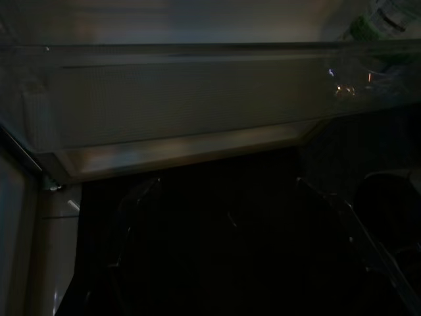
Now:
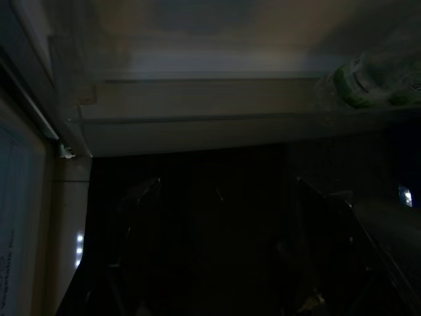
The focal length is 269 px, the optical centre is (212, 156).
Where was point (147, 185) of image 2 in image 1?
on the gripper
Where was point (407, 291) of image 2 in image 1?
on the gripper
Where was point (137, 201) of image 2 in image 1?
on the gripper
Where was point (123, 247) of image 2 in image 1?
on the gripper
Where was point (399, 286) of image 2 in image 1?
on the gripper
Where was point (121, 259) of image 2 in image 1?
on the gripper
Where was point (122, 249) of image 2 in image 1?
on the gripper
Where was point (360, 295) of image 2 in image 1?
on the gripper
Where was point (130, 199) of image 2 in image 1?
on the gripper
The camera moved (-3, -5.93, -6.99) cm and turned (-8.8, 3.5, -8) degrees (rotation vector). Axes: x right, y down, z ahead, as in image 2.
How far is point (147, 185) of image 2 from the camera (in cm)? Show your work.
In image 1: it moves with the camera, so can't triangulate
Depth ≈ 9.9 cm
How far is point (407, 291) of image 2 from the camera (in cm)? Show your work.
In image 1: it moves with the camera, so can't triangulate
Depth ≈ 5.9 cm
